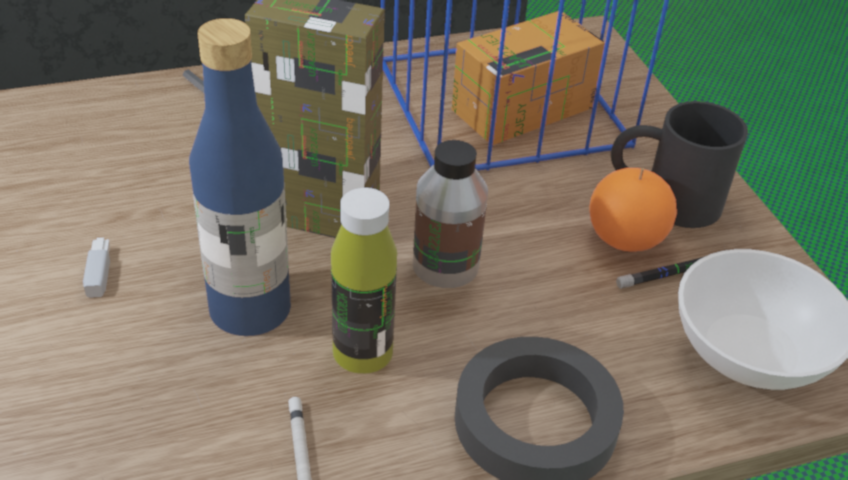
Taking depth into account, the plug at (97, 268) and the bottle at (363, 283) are 227 mm apart.
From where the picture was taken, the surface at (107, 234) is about 801 mm away.
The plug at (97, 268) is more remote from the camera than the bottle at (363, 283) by 102 mm.
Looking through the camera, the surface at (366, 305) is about 663 mm away.
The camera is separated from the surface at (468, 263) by 764 mm.
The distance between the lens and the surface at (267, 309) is 718 mm.
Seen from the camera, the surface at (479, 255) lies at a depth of 774 mm.
